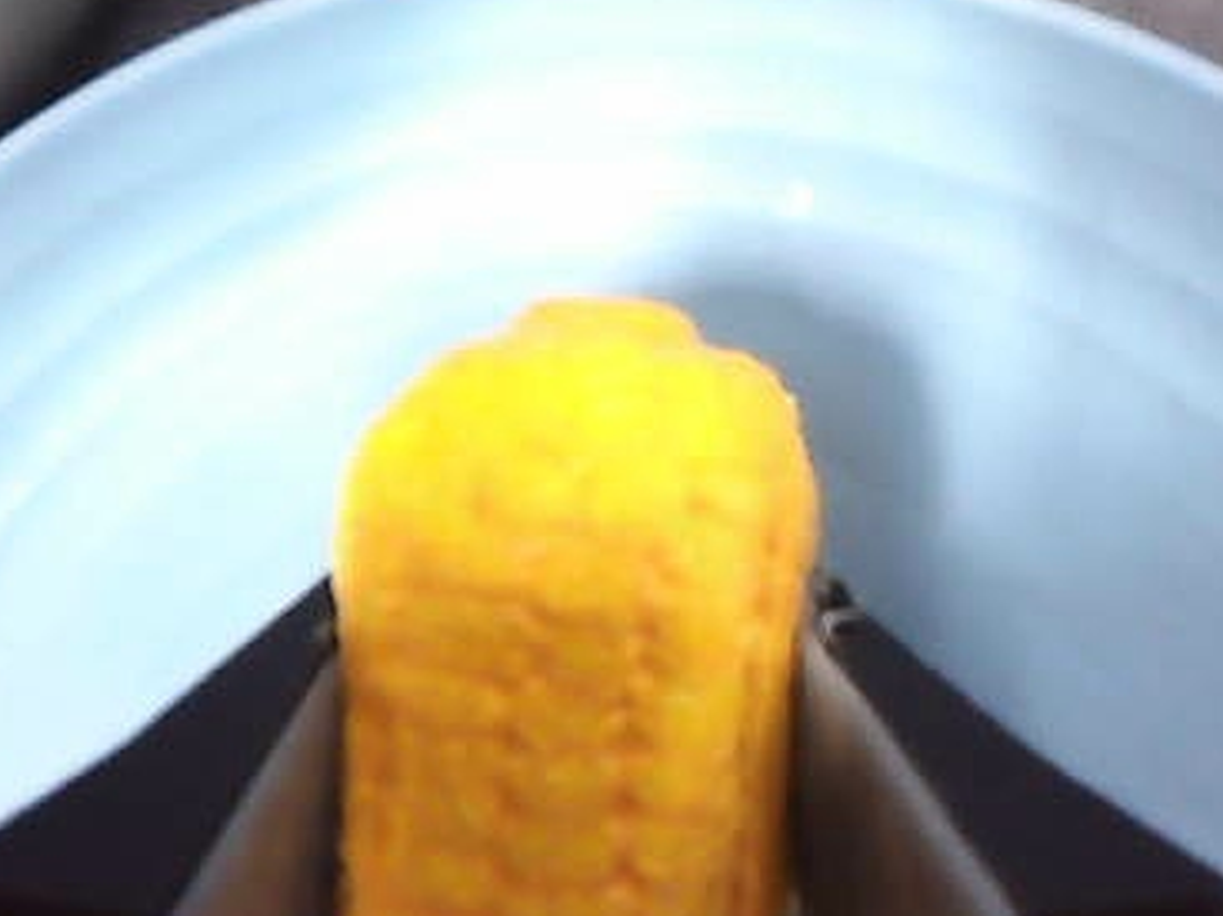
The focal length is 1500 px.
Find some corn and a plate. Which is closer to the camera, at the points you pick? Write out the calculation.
Corn: pixel (581, 521), depth ≈ 10.3 cm
Plate: pixel (1218, 458), depth ≈ 13.1 cm
Comparison: 10.3 < 13.1
Closer: corn
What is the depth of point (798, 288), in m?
0.14
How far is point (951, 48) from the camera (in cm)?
13.3
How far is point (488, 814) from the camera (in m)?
0.10
